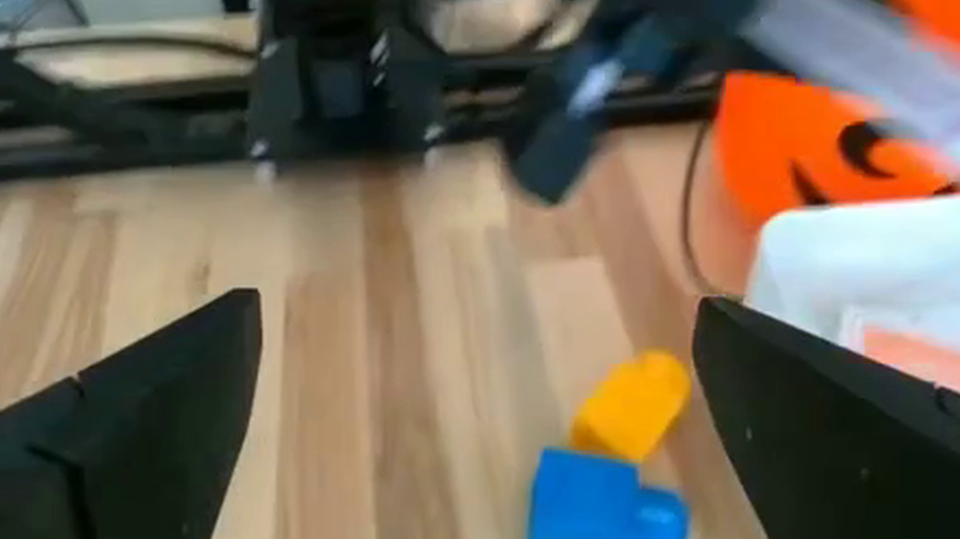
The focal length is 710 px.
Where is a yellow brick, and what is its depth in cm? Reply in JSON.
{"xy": [631, 399], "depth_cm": 29.9}
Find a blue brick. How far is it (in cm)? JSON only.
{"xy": [601, 507], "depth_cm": 26.9}
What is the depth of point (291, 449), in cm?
32.2
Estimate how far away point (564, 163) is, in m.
0.22
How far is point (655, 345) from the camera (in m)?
0.35
